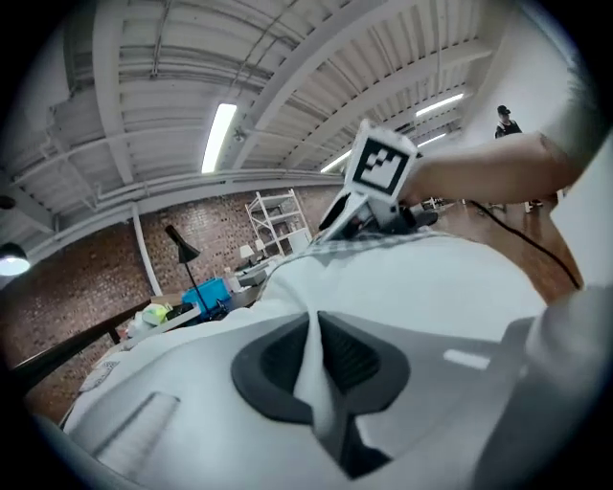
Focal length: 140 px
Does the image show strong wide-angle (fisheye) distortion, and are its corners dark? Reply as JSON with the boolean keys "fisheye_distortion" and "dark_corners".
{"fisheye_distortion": true, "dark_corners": true}

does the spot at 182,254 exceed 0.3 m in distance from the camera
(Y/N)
Y

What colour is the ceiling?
The ceiling is white.

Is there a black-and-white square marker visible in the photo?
Yes, a black-and-white square marker is visible near the person's hand.

